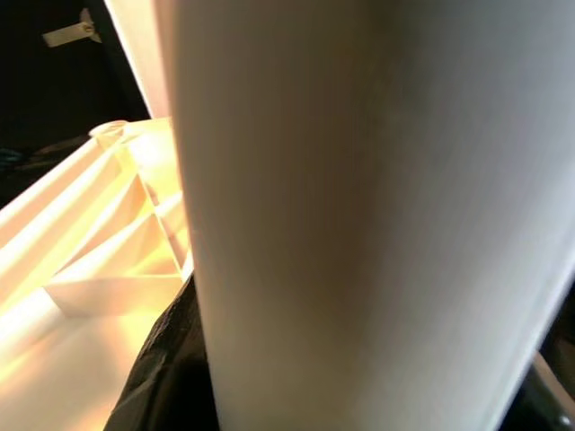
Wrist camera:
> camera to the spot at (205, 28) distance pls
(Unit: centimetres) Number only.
4.7
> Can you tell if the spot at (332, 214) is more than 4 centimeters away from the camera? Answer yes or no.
yes
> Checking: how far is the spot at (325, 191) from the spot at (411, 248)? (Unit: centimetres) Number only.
1.5
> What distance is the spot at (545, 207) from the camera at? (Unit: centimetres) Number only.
5.3
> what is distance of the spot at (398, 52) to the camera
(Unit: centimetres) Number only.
4.5
